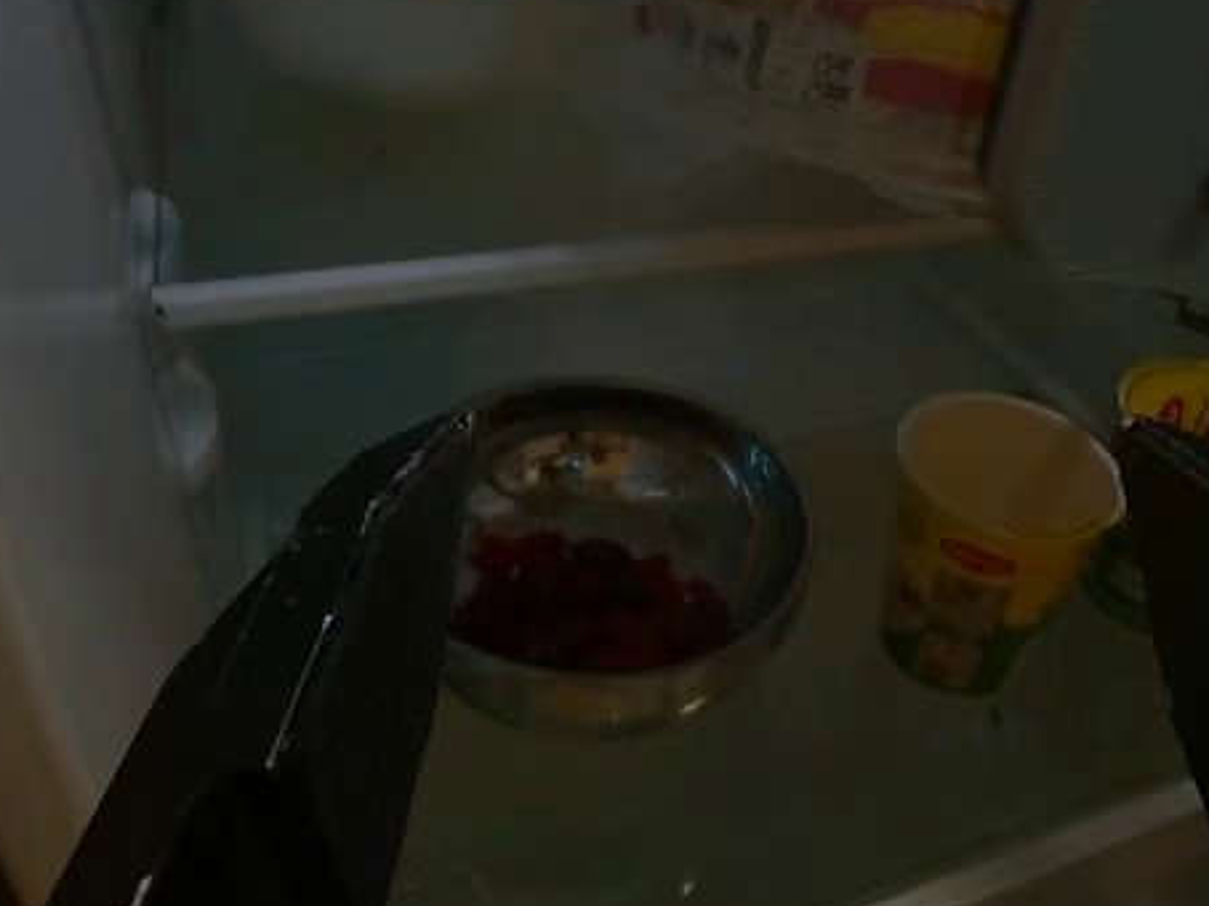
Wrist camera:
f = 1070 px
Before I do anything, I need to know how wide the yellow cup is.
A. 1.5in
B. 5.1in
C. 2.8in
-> C. 2.8in
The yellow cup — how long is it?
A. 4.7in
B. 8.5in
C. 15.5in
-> A. 4.7in
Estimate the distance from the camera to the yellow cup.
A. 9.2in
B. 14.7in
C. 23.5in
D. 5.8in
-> B. 14.7in
